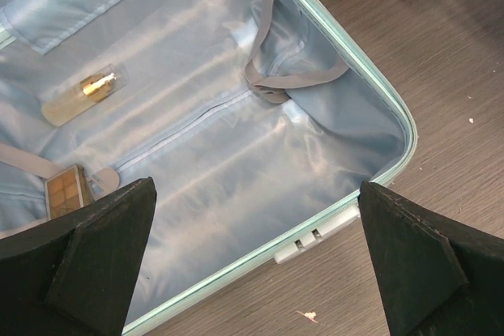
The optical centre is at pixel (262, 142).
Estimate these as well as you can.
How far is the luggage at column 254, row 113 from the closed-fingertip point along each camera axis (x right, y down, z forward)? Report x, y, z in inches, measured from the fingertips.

(-0.3, -2.2, 11.4)

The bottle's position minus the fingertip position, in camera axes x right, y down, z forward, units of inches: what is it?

(-9.0, -4.0, 13.8)

